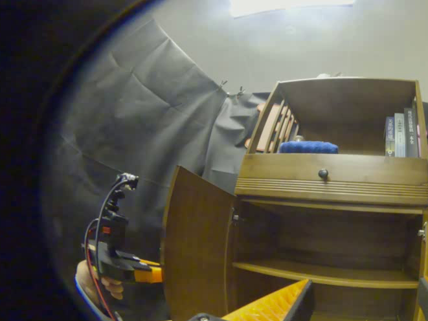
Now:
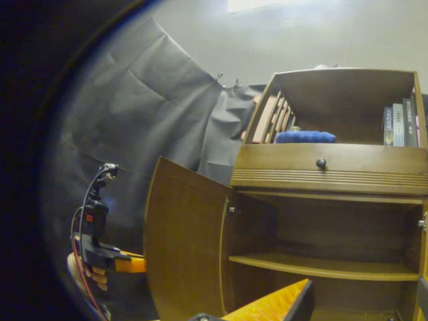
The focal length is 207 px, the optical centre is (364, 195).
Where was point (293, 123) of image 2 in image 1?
[296, 132]
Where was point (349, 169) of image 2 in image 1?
[351, 180]
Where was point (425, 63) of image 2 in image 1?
[426, 70]
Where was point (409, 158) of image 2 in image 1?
[410, 169]
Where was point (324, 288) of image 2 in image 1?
[325, 295]
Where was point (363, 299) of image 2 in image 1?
[364, 305]
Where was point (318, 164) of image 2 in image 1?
[320, 174]
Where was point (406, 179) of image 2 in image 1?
[406, 190]
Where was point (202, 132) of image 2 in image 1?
[206, 140]
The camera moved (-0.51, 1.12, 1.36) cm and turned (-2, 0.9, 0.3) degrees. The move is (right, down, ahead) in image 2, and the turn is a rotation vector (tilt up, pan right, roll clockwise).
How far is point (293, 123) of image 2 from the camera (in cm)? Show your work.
Match in image 1: (296, 132)
Lens distortion: too large to triangulate
Depth ≈ 98.2 cm
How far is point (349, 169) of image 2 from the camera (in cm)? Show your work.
Match in image 1: (351, 180)
Lens distortion: small
Corrected for the turn = (351, 180) rotated by (2, -0.9, -0.3) degrees = (348, 173)
Disparity in y = 173 - 169 = 4 px, too small to triangulate
Depth ≈ 53.0 cm
